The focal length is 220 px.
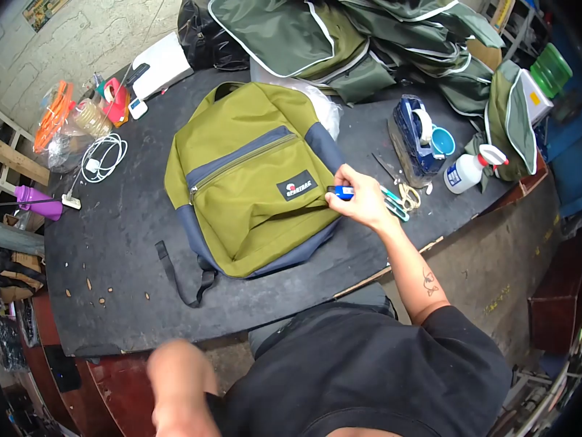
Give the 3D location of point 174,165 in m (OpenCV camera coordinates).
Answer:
(-0.266, -0.121, 0.455)

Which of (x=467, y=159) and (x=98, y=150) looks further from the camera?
(x=98, y=150)

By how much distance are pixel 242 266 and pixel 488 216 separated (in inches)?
76.70

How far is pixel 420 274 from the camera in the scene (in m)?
0.33

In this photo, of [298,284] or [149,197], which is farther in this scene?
[149,197]

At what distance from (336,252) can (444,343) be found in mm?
313

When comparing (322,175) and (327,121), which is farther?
(327,121)

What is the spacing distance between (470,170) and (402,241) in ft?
0.98

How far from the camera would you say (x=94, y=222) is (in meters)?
0.49

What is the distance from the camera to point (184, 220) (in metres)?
0.43

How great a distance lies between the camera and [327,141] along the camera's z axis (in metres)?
0.44

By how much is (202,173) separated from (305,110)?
0.837 ft

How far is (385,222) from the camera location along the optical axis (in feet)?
1.12

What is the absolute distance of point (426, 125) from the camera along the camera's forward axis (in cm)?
40.5

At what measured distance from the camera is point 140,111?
57.8cm

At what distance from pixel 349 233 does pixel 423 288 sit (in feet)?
0.66

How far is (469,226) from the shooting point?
4.197 feet

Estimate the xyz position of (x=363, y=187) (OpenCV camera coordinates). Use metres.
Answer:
(0.115, -0.048, 0.340)

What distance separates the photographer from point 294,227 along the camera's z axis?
1.350ft

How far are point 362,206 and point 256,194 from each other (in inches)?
6.89

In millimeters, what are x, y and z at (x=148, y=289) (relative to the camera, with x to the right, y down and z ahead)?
(-347, 174, 448)
